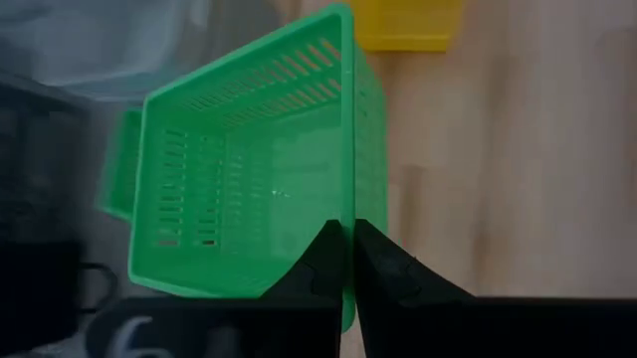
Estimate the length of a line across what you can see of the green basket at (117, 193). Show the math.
Actual size ≈ 11.2 cm
Opposite edges: (115, 214), (129, 109)
Size in the image = √((129 − 115)² + (214 − 109)²) = 106 px
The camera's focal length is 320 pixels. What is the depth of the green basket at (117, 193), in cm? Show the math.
Depth = focal length × actual size ÷ size in the image = 320 × 11.2 ÷ 106 = 33.8 cm
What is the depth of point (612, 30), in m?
0.33
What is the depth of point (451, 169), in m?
0.38
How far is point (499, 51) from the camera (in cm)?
37.6
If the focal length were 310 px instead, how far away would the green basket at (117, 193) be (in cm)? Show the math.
Depth = focal length × actual size ÷ size in the image = 310 × 11.2 ÷ 106 = 32.8 cm
